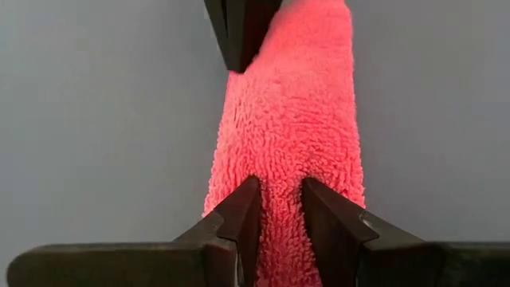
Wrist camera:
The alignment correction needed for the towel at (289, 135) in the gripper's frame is 0.3 centimetres to the right and 2.4 centimetres up.
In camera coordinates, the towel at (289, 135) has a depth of 10.4 centimetres.
